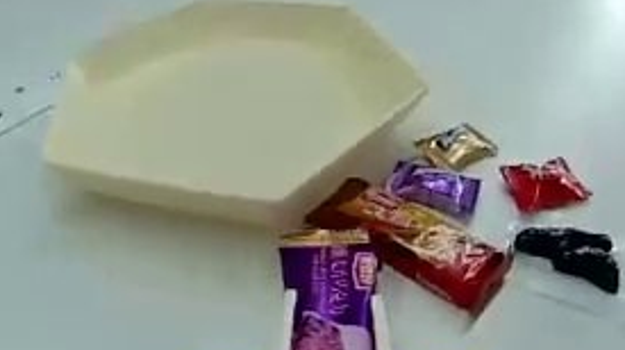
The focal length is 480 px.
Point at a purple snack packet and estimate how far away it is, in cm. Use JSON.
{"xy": [439, 189], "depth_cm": 21.9}
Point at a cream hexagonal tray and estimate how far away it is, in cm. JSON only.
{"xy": [232, 110], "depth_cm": 27.3}
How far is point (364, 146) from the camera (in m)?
0.213
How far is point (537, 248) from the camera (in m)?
0.193
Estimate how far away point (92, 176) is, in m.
0.191
